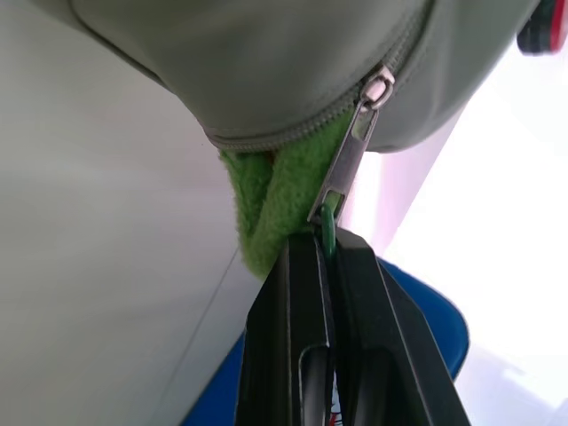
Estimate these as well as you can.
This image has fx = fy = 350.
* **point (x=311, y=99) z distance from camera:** 0.080 meters.
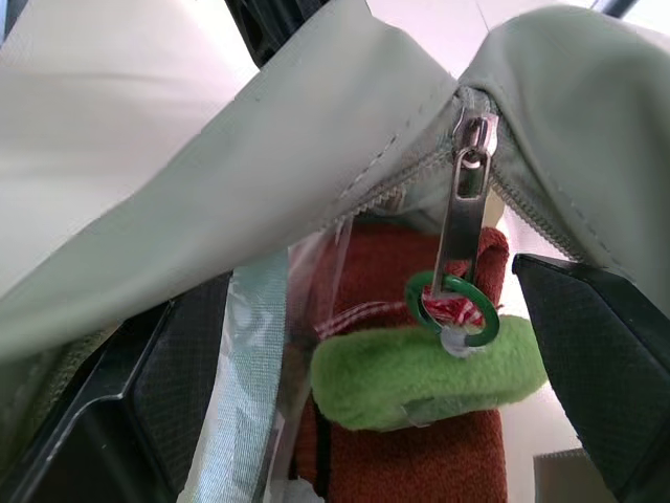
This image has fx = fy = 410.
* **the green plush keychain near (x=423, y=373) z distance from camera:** 0.112 meters.
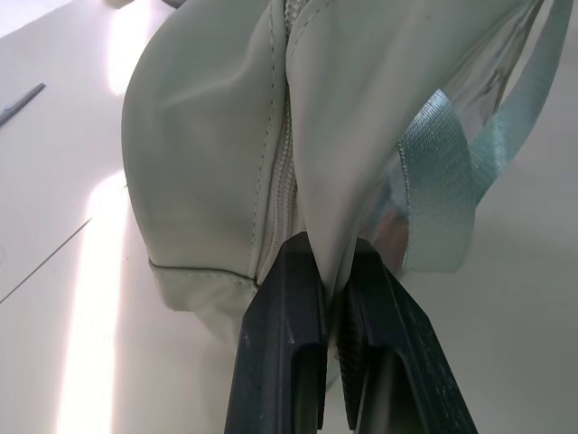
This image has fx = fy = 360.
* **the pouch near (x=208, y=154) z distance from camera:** 0.103 meters.
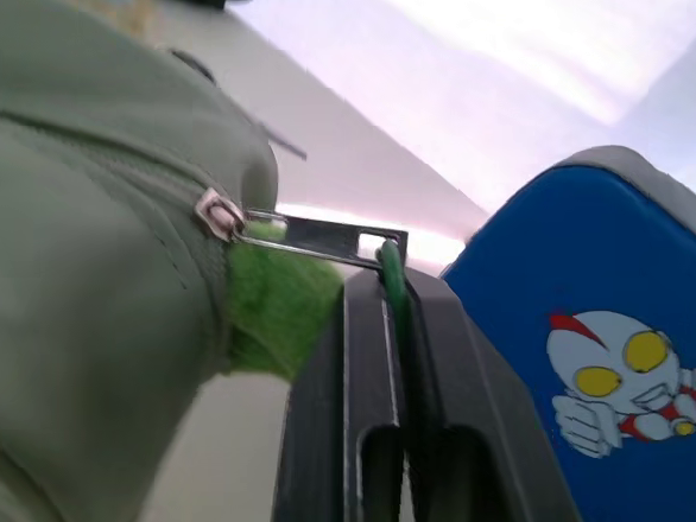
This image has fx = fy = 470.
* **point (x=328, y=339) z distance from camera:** 0.070 meters.
